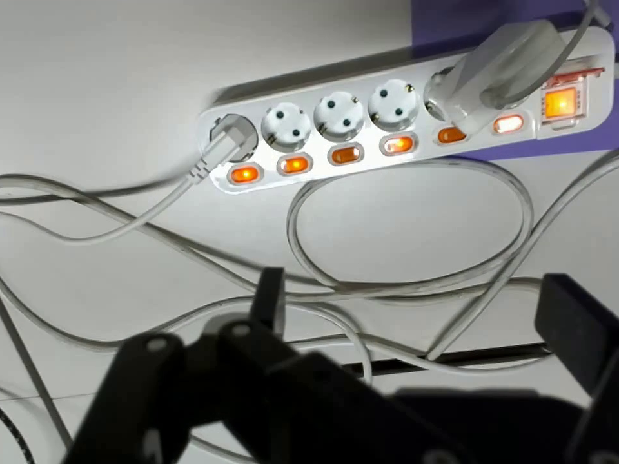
How far into the scene is the boxy white charger located at 510,57, counting from the camera, in centimeters? Round it. Leave out the unit. -> 27
what depth is the larger square orange switch located at 560,102 at
Report lengths in centimeters. Round it. Leave out the unit. -> 34
what is distance of the pale plug located at 227,145 to the camera
Report lengths in centimeters. Round it. Leave out the unit. -> 36
Range to the surface at 423,327, in centimeters? Round it. Leave out the unit. -> 48
